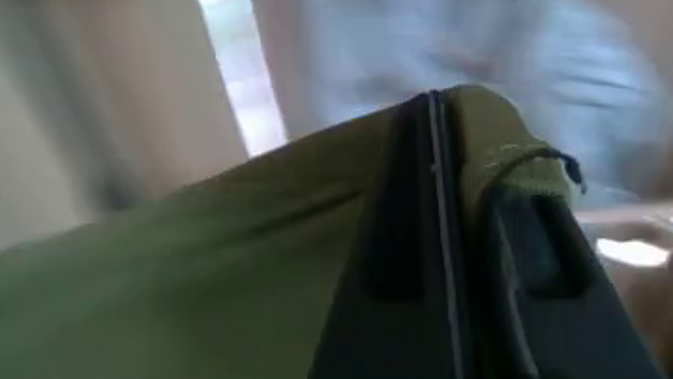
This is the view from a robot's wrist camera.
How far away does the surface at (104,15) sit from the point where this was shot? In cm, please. It's about 56 centimeters away.
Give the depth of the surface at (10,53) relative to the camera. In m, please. 0.57 meters or so.
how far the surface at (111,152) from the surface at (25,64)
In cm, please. Looks like 13 centimeters.
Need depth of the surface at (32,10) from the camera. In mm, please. 551 millimeters or so.
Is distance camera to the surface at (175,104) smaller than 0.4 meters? no
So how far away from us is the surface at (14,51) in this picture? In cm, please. I'd estimate 57 centimeters.
